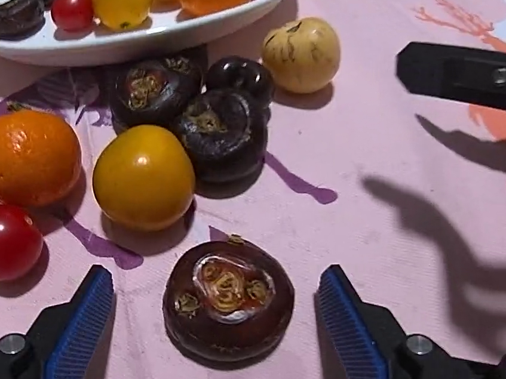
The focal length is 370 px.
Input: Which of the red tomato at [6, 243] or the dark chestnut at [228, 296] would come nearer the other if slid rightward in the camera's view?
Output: The red tomato
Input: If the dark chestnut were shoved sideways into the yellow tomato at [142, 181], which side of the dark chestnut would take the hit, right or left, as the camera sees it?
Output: Left
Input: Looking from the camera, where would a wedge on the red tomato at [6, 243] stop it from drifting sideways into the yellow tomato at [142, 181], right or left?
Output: Right
